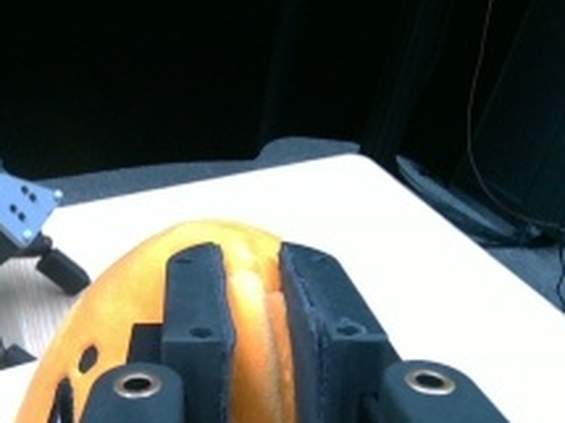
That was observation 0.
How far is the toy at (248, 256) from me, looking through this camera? In this image, the depth of the toy at (248, 256) is roughly 0.11 metres.
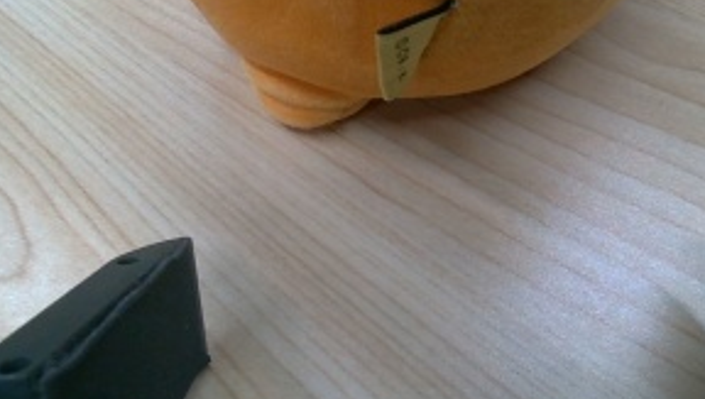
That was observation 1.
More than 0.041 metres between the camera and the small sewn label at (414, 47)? yes
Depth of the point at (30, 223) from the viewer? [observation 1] The estimated depth of the point at (30, 223) from the camera is 0.11 metres.
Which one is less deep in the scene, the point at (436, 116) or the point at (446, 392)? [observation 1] Of the point at (446, 392) and the point at (436, 116), the one nearer the lens is the point at (446, 392).
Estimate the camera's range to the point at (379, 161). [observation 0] The point at (379, 161) lies at roughly 1.79 metres from the camera.
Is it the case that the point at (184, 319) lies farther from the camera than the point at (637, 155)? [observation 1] no
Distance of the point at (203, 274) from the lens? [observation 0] The distance from the camera to the point at (203, 274) comes out to 0.09 metres.
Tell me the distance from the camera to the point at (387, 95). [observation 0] Measured from the camera, the point at (387, 95) is 1.68 metres away.
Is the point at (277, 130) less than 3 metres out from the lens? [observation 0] yes
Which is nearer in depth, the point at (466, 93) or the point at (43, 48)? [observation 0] Out of the point at (466, 93) and the point at (43, 48), closest to the camera is the point at (43, 48).
